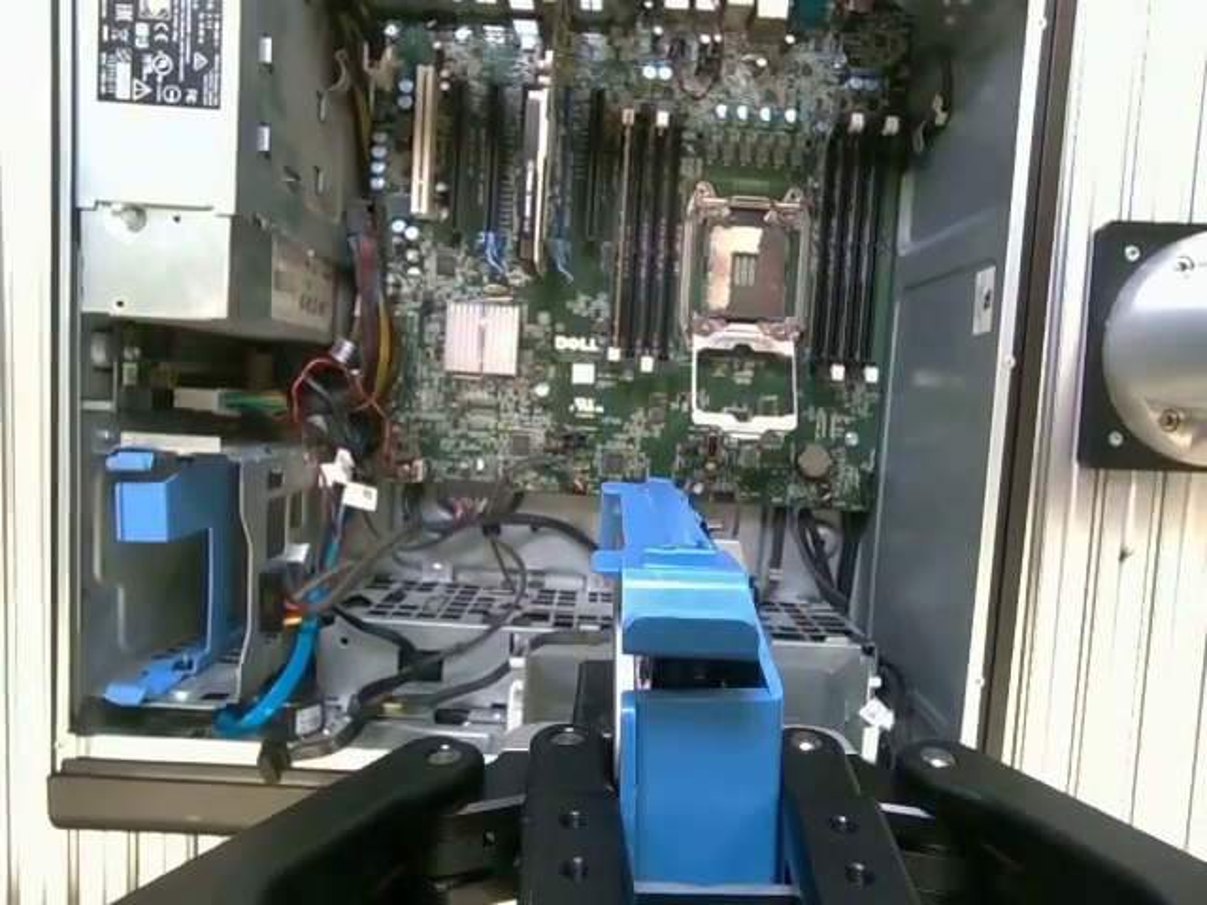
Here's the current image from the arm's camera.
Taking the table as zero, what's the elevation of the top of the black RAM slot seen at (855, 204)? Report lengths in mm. 22
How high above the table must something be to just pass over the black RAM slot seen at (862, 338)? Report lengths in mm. 22
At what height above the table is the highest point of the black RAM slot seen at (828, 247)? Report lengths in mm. 19
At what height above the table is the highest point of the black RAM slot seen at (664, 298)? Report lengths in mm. 17
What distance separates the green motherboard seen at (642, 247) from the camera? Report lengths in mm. 449
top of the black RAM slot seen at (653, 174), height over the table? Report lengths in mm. 17
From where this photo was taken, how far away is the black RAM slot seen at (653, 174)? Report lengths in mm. 444
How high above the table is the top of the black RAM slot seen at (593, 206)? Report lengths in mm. 18
